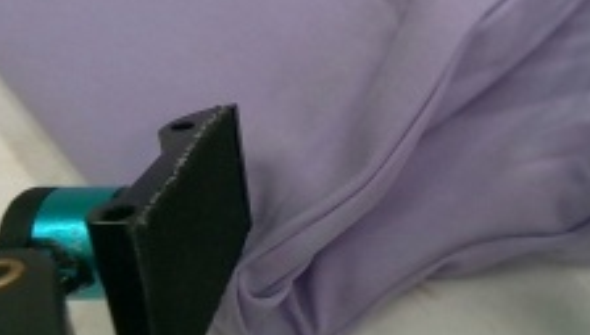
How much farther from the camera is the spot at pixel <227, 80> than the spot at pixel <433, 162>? roughly 2.3 cm
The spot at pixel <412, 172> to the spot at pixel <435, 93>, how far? roughly 1.4 cm
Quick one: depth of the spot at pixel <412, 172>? roughly 9.8 cm
